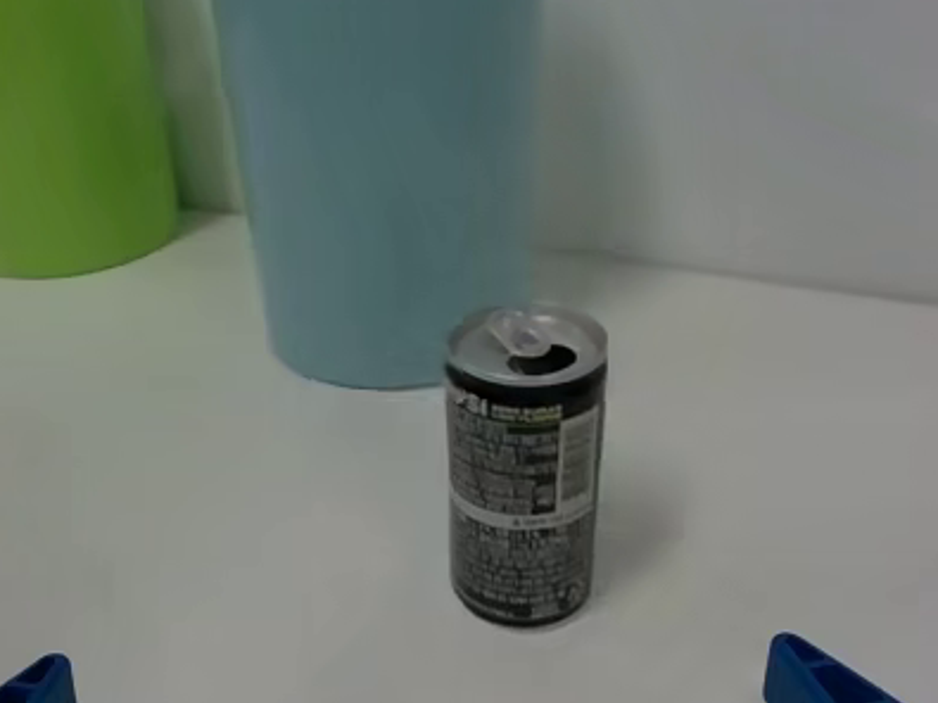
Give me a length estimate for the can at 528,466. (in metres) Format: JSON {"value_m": 0.109}
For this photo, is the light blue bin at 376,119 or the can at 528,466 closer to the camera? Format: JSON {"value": "can"}
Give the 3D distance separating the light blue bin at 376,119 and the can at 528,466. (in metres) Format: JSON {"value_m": 0.189}
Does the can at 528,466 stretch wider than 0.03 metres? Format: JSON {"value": true}
